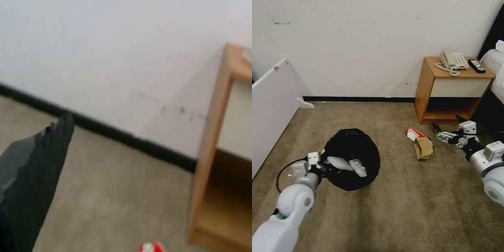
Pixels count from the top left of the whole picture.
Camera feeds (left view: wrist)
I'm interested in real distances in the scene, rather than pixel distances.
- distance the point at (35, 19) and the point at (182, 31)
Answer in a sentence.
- The vector from the point at (35, 19) to the point at (182, 31) has a length of 23.7 in.
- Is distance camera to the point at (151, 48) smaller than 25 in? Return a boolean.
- False
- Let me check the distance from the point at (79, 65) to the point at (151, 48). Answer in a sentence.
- Measured in 3D, the distance from the point at (79, 65) to the point at (151, 48) is 12.5 in.
